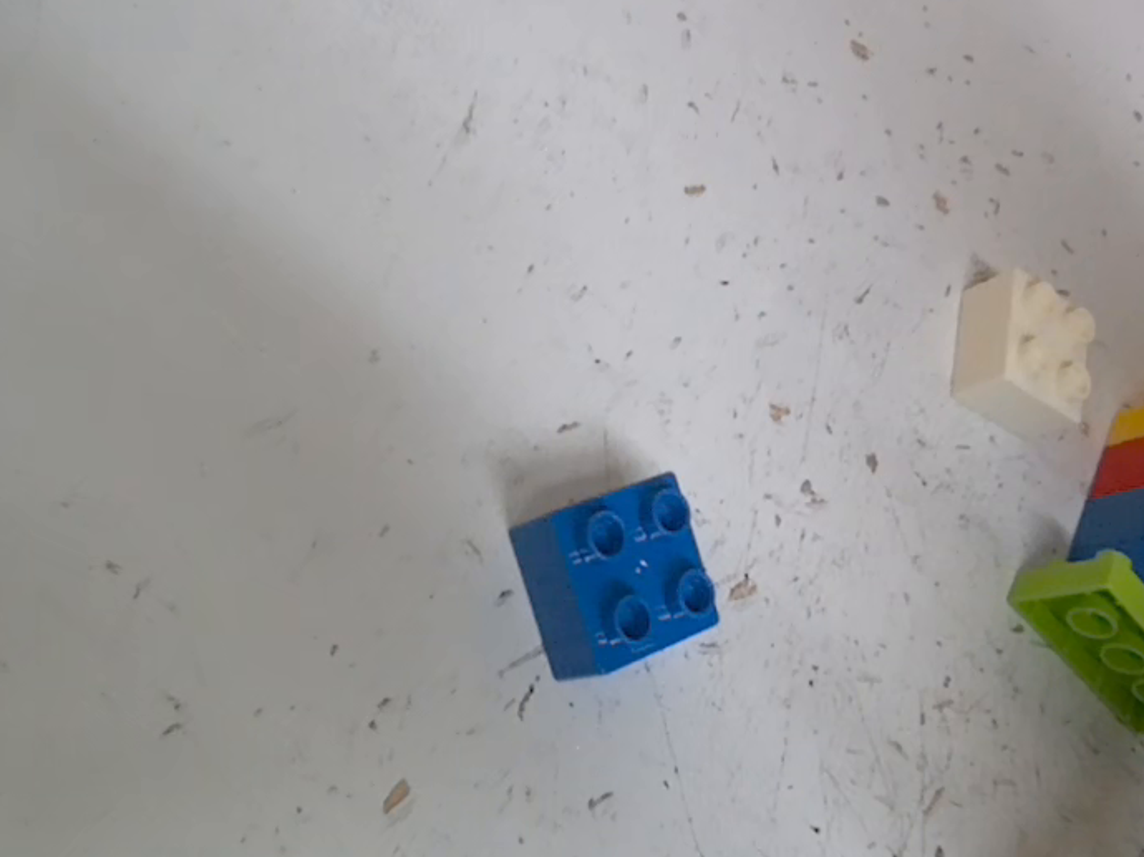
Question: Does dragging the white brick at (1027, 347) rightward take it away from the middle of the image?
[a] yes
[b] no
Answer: a

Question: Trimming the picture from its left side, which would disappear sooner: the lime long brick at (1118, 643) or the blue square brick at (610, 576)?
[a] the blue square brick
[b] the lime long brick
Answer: a

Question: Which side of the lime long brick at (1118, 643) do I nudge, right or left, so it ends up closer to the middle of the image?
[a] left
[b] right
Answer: b

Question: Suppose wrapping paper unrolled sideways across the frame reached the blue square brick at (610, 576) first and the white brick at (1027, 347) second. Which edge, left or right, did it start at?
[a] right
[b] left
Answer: b

